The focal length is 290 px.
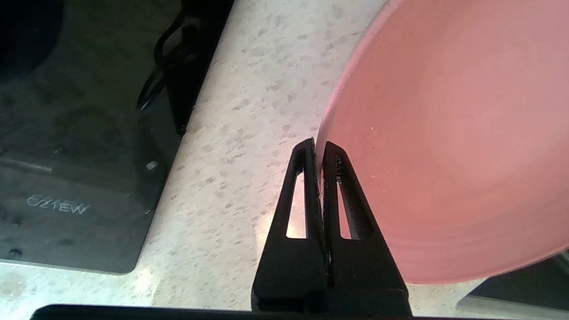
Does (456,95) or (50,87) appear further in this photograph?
(456,95)

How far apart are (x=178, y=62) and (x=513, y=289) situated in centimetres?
38.3

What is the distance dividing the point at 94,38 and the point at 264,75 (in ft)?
0.200

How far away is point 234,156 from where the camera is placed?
0.466 feet

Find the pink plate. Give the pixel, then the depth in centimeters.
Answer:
(448,133), 15.7 centimeters

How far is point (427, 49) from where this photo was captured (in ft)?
0.416

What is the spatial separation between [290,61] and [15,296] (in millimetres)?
205

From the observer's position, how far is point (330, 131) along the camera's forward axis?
13.3cm

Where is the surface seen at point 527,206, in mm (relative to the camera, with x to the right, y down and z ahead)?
(157, 30, 189)

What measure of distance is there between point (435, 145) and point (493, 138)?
0.035 metres

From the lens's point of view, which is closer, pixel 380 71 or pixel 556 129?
pixel 380 71

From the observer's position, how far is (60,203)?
13.7 centimetres

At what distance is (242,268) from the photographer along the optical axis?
0.198m

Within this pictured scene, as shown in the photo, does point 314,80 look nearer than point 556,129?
Yes

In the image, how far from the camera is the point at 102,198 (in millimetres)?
140

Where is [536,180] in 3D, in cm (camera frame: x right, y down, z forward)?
(15.8, 1.3, 18.3)

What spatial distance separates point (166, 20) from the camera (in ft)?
0.342

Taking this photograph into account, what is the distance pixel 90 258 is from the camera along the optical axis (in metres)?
0.158
